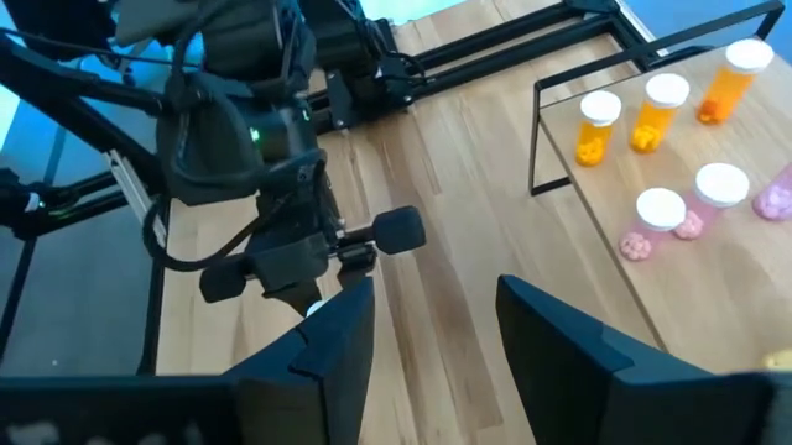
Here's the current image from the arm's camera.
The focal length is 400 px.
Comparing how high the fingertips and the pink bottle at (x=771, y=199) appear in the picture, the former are lower.
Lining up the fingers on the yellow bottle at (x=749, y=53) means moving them 23 cm to the right and 7 cm up.
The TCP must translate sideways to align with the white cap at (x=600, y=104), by 13 cm to the right.
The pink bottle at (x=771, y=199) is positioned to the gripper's right.
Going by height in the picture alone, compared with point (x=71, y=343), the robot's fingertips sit higher.
